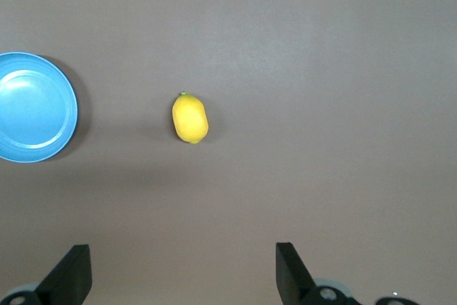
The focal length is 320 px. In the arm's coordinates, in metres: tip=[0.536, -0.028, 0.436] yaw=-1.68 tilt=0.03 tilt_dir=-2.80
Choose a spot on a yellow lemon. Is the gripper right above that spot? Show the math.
Yellow lemon: at (191, 123)
Going straight down, the gripper lands at: (193, 135)
Offset right in the image: about -0.003 m
Offset up in the image: about 0.021 m
Image right, in the arm's axes = (cos(yaw), sin(yaw)) = (cos(-1.68), sin(-1.68)) = (-0.109, -0.994)
Image up, in the arm's axes = (-sin(yaw), cos(yaw)) = (0.994, -0.109)
Move = offset right * image right + offset up * image up = -0.003 * (-0.109, -0.994) + 0.021 * (0.994, -0.109) = (0.021, 0.001) m
Target = tip + move = (0.536, -0.028) + (0.021, 0.001) = (0.557, -0.027) m
Length of the move = sqrt(0.021^2 + 0.001^2) = 0.021 m
Lined up (within 0.02 m)? 0.021 >= 0.02, so no
